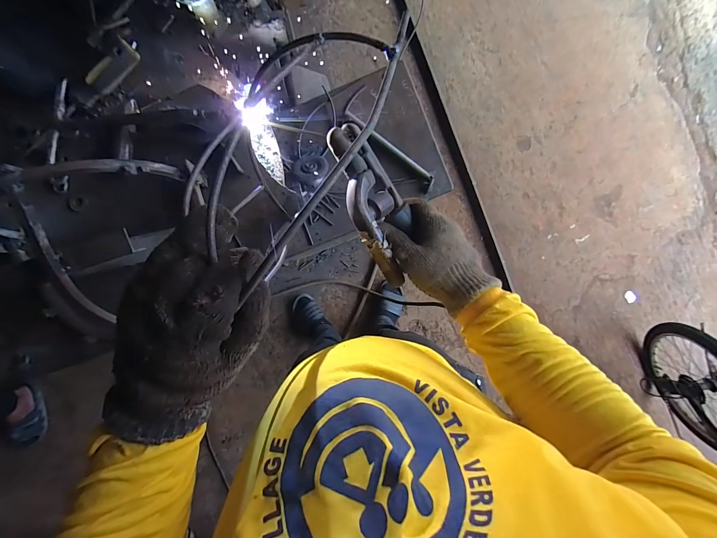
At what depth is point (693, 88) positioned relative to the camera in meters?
1.457

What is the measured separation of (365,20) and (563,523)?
1.529 m

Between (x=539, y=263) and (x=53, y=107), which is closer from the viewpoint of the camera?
(x=53, y=107)

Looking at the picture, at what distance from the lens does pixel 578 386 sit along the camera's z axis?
28.5 centimetres

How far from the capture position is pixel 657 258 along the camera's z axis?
1411 millimetres

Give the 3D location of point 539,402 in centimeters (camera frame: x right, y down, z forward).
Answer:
(17.2, 12.6, 29.4)

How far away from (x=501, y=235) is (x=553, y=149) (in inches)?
17.51

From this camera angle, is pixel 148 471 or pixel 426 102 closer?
pixel 148 471

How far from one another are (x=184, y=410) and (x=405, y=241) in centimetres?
25.7

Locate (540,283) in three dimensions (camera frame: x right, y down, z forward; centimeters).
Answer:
(74.8, 6.0, 127.7)

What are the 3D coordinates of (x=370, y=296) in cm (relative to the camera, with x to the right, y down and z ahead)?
(4.9, 11.0, 123.2)

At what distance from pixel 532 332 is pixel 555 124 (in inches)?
54.66

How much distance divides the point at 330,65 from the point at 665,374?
5.870 feet

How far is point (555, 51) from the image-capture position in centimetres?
136.6

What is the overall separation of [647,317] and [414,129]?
56.23 inches

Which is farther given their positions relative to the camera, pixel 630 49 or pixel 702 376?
pixel 630 49

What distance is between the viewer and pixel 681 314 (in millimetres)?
1436

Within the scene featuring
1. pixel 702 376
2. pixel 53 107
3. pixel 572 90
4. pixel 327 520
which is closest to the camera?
pixel 327 520

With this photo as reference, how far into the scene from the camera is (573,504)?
0.166m

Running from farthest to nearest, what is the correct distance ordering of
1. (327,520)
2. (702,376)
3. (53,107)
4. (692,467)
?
(702,376), (53,107), (692,467), (327,520)

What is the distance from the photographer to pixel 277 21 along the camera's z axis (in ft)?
1.502

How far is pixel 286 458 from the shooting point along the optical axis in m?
0.242

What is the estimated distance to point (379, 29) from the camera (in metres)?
1.234
